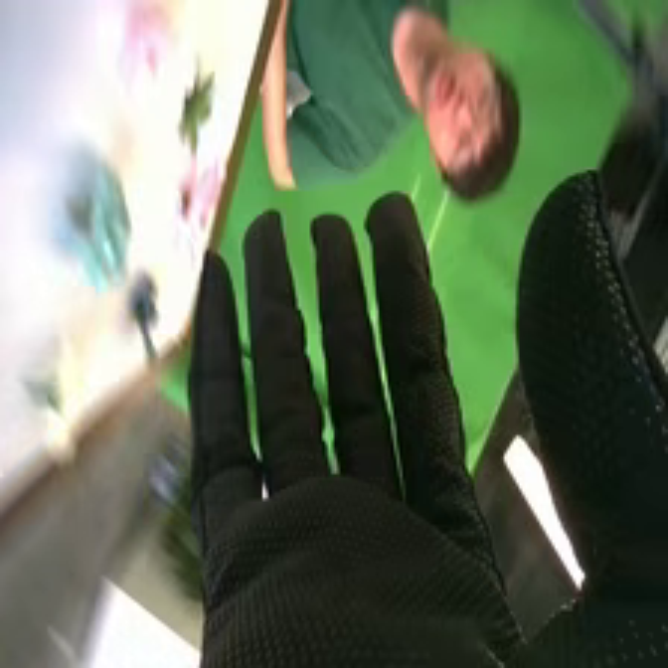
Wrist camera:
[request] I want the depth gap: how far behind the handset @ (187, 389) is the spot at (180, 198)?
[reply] I'd need a view that shows the handset, and this one doesn't.
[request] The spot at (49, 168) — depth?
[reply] Approximately 175 mm
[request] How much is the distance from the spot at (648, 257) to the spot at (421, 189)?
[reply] Approximately 2010 mm
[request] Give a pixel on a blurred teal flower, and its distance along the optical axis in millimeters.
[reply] (93, 216), 193 mm
